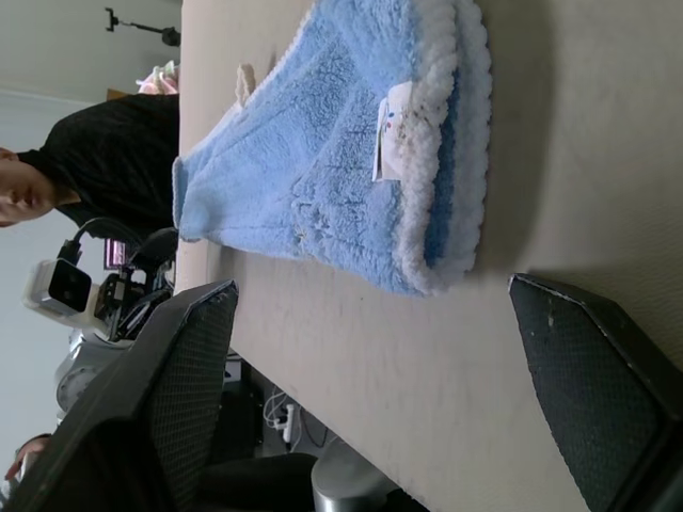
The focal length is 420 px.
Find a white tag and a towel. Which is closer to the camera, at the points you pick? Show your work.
White tag: at (395, 107), depth ≈ 9.9 cm
Towel: at (354, 109), depth ≈ 12.6 cm
Compare the depths: 9.9 < 12.6
Answer: white tag
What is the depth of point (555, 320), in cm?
7.9
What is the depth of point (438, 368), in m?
0.13
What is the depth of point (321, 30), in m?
0.14
